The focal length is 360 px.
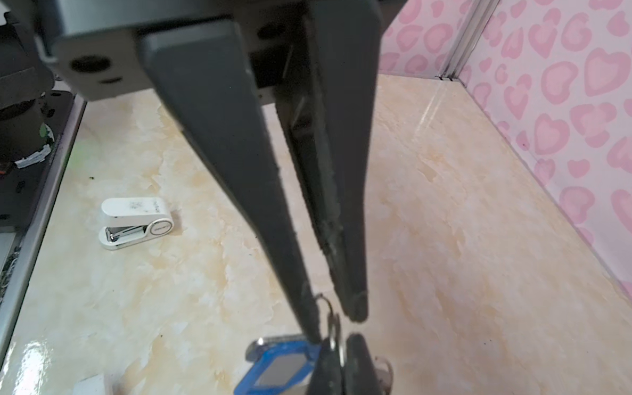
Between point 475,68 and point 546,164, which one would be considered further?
point 475,68

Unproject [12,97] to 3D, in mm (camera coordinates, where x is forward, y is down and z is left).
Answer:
(333, -86, 271)

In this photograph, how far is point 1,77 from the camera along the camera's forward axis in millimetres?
320

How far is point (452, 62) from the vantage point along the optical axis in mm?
816

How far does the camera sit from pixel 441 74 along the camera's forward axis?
2.792 feet

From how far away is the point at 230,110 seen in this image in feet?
0.26

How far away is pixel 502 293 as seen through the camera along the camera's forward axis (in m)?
0.45

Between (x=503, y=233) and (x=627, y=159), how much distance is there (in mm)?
221

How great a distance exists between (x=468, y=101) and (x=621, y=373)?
1.635 feet

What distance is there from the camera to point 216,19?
7.6 centimetres

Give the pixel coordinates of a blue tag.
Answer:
(276, 369)

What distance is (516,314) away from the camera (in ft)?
1.43

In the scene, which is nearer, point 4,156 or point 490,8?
point 4,156

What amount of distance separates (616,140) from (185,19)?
0.67 m

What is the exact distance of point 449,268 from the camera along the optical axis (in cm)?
45.8

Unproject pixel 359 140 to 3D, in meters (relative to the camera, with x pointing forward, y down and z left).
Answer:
(0.090, -0.014, -0.011)

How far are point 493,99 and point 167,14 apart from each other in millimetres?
804

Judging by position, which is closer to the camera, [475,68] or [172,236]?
[172,236]
